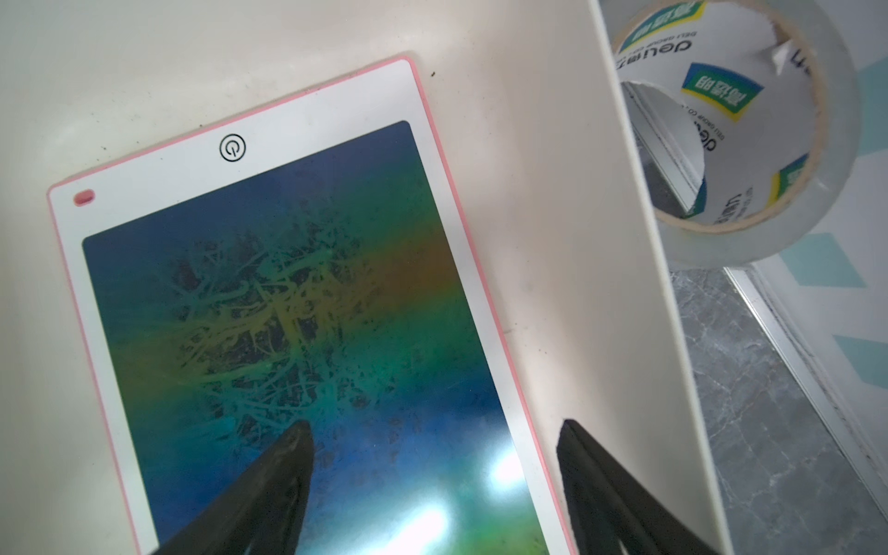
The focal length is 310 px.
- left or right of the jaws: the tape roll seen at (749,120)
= right
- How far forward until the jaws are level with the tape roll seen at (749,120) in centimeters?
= 8.3
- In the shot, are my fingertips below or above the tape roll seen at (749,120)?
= below
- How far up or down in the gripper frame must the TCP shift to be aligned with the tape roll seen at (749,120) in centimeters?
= up: 8.1
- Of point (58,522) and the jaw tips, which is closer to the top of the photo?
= the jaw tips
